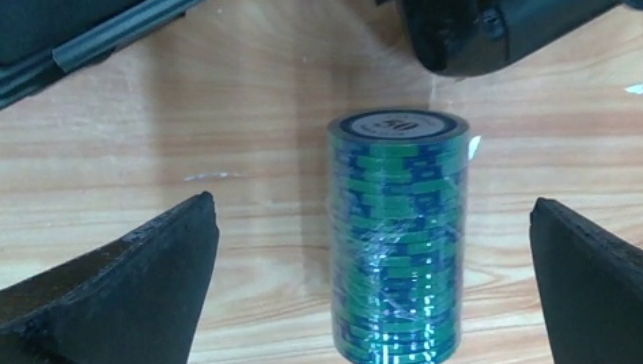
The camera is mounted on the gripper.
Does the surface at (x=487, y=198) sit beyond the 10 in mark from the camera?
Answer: nope
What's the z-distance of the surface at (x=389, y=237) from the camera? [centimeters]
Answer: 15.3 cm
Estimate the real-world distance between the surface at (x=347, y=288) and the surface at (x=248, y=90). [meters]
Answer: 0.065 m
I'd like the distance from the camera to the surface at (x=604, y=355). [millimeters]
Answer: 102 mm
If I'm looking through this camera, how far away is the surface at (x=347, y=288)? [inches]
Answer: 6.5 in
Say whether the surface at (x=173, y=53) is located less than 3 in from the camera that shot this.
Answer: nope
